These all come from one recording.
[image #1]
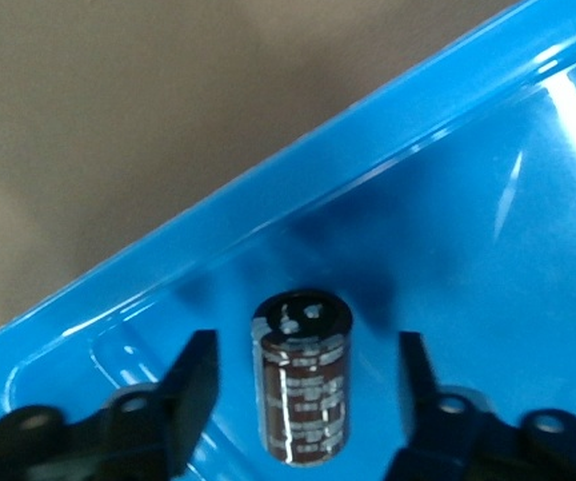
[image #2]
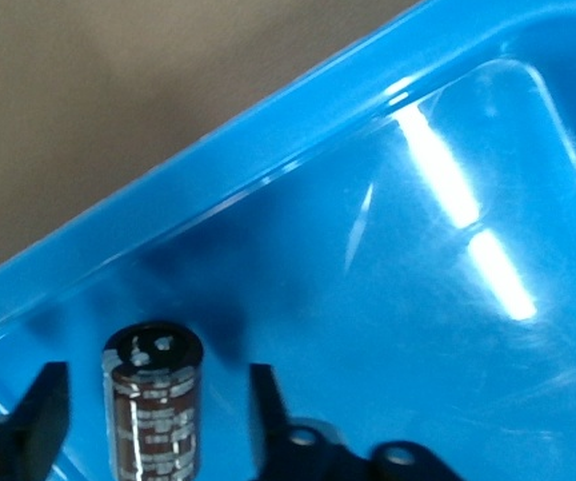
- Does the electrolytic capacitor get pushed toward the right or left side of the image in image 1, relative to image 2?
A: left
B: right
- B
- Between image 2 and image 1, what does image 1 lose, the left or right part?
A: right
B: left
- A
